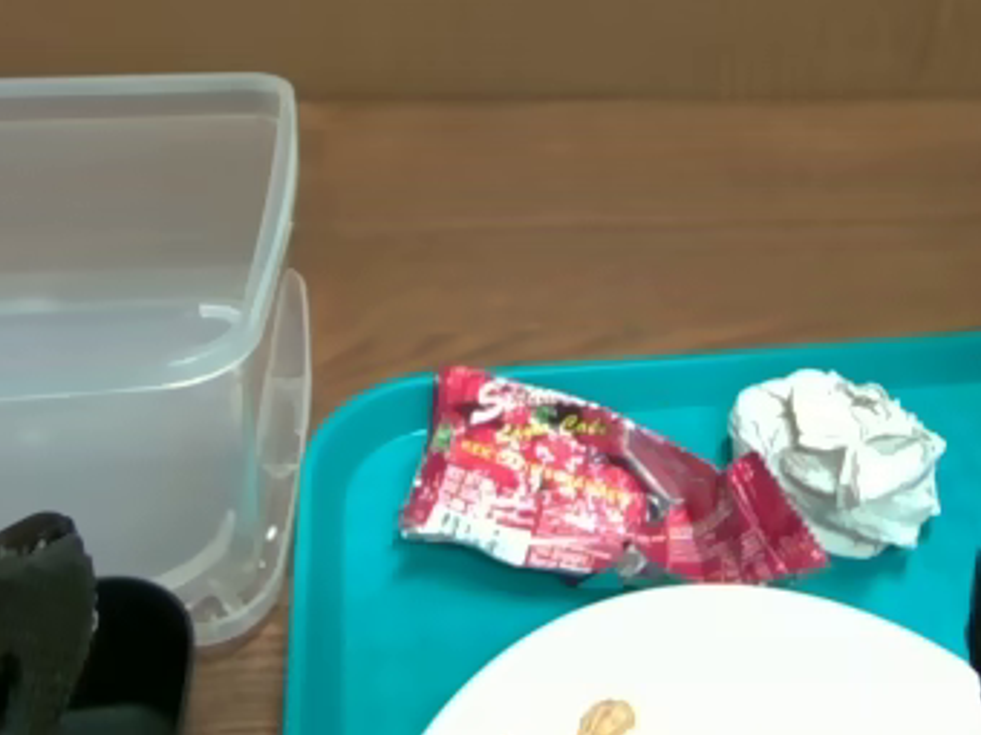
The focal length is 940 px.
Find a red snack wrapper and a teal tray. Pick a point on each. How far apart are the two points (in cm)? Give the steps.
Red snack wrapper: at (552, 488), depth ~ 30.4 cm
Teal tray: at (411, 609), depth ~ 28.2 cm
Gap in the image plane ~ 5.3 cm
Depth gap = 30.4 - 28.2 = 2.2 cm
Straight-line distance = sqrt(gap in the image plane**2 + depth gap**2) = sqrt(5.3**2 + 2.2**2) = 5.7 cm
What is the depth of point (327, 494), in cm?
30.9
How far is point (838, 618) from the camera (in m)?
0.257
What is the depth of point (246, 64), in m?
0.603
